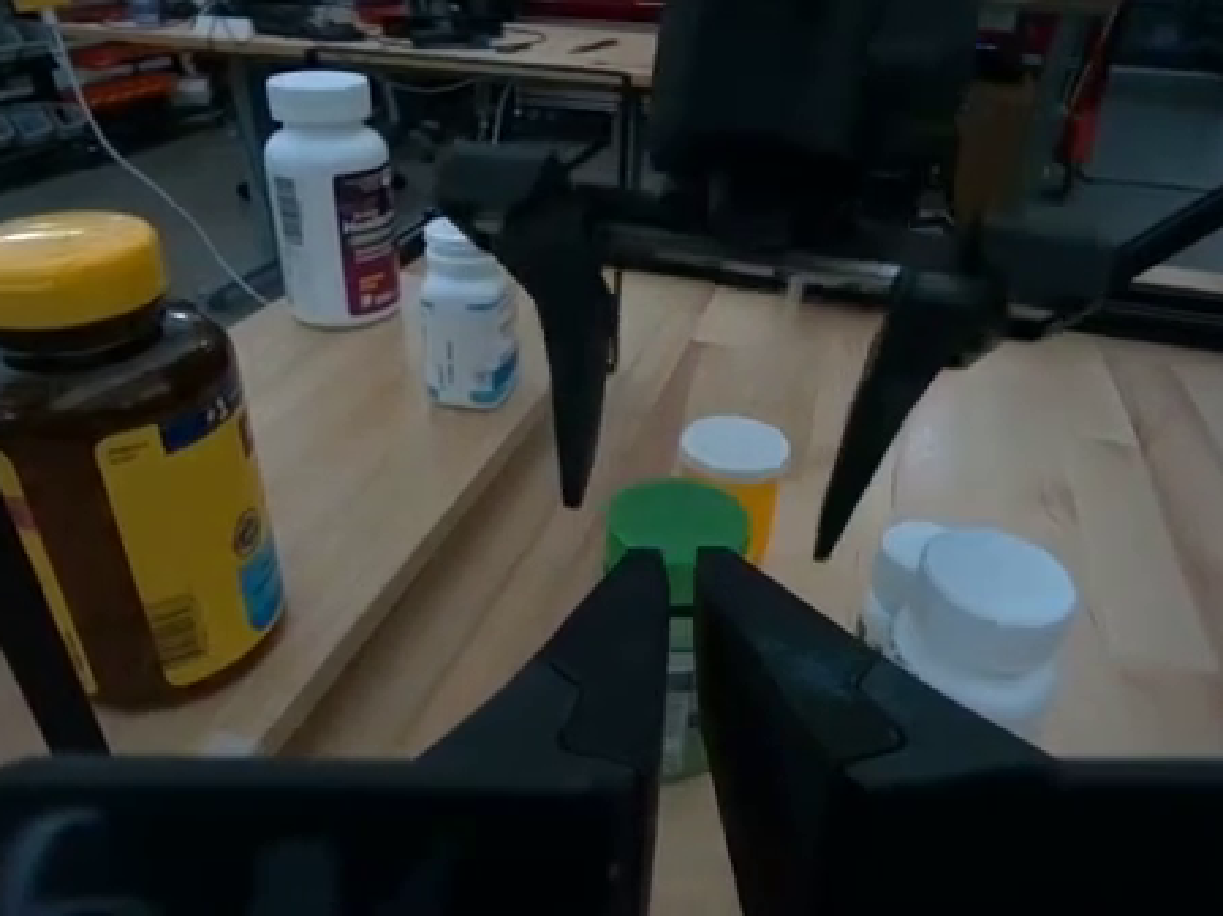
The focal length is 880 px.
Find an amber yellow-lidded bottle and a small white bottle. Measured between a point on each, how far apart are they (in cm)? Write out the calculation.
Amber yellow-lidded bottle: at (96, 384), depth ≈ 21.9 cm
Small white bottle: at (471, 349), depth ≈ 41.2 cm
Offset across the image ≈ 7.0 cm
Depth offset = 41.2 - 21.9 = 19.3 cm
Straight-line distance = √(offset across the image² + depth offset²) = √(7.0² + 19.3²) = 20.5 cm
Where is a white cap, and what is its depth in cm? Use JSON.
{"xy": [996, 602], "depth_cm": 24.7}
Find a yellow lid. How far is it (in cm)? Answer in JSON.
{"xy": [58, 270], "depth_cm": 20.8}
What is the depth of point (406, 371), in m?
0.460
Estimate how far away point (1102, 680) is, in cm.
35.2
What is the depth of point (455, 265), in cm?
39.3
